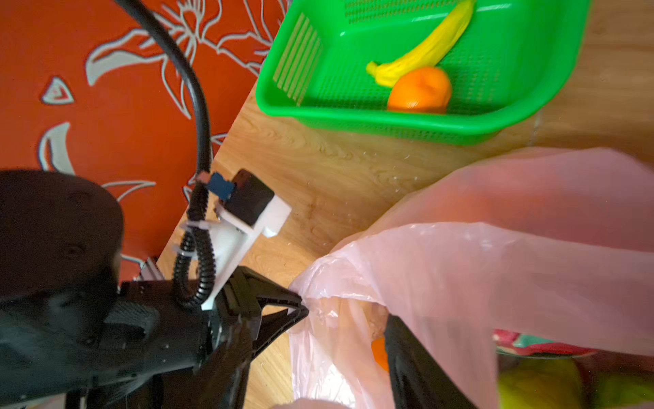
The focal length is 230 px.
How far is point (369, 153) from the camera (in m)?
0.35
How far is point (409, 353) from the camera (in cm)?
7.1
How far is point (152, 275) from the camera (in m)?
0.53
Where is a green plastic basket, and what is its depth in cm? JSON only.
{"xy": [512, 58], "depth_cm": 28.4}
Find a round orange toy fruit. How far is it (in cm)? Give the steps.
Location: (421, 92)
Opposite edges: (392, 88), (451, 90)
Apparent size = sqrt((451 - 392)^2 + (90 - 88)^2) = 59 px
Physical size: about 6.5 cm
Depth = focal length * physical size / apparent size = 230 * 6.5 / 59 = 25.3 cm
